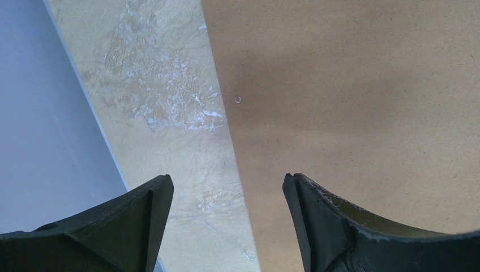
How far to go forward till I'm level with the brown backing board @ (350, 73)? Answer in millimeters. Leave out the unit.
65
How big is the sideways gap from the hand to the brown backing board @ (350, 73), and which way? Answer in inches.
right: 3.2
